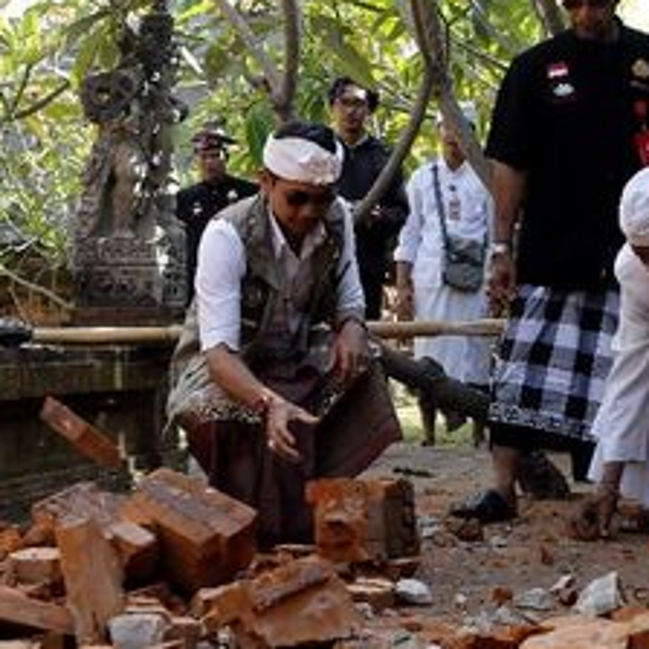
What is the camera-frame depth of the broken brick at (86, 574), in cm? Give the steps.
Edges: (83, 518), (103, 641)
True size parallel to the image plane ≈ 30.5 cm
Size in the image = √((103 − 83)² + (641 − 518)²) = 125 px
Focal length ≈ 1680 px
Distance from the camera = focal length × true size / size in the image = 1680 × 30.5 / 125 = 409.9 cm
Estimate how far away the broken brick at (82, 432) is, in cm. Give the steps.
Edges: (41, 407), (126, 465)
True size parallel to the image plane ≈ 35.2 cm
Size in the image = √((126 − 41)² + (465 − 407)²) = 103 px
Distance from the camera = focal length × true size / size in the image = 1680 × 35.2 / 103 = 574.1 cm
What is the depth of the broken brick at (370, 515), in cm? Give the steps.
Edges: (311, 520), (417, 520)
True size parallel to the image plane ≈ 31.4 cm
Size in the image = 417 − 311 = 106 px
Distance from the camera = focal length × true size / size in the image = 1680 × 31.4 / 106 = 497.7 cm
